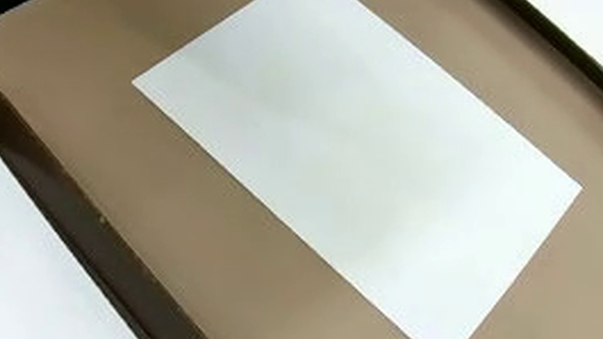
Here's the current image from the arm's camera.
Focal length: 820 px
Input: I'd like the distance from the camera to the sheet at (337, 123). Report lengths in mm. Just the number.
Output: 604
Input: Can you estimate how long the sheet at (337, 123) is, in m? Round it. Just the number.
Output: 0.29
